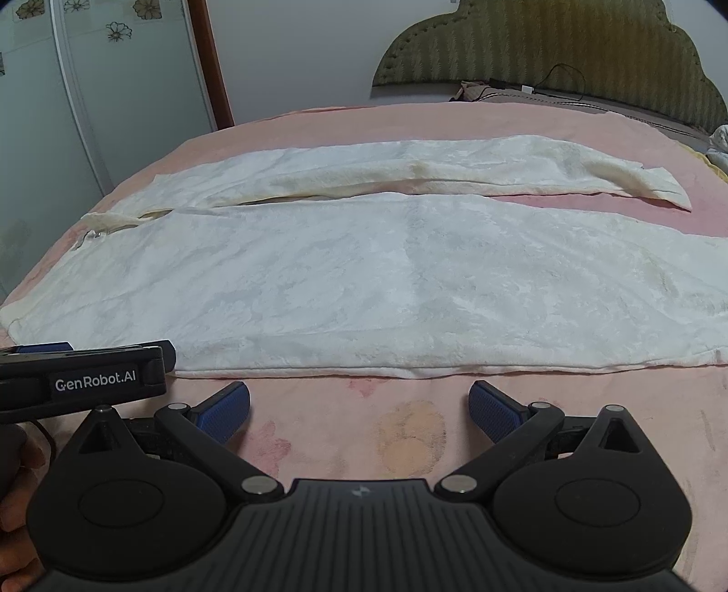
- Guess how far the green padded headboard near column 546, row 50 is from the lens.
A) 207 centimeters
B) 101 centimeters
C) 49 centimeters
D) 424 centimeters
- B
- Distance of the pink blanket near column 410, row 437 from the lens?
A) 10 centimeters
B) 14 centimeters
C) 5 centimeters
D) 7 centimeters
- B
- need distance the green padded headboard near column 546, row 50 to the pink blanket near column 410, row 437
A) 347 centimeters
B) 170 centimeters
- B
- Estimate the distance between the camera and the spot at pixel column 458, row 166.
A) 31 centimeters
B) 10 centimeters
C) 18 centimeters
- A
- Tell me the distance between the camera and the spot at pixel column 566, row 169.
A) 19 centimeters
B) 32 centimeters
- B
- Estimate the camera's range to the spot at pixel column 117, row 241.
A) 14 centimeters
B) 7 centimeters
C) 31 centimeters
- C
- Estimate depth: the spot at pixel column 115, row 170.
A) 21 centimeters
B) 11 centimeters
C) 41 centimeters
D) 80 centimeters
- D
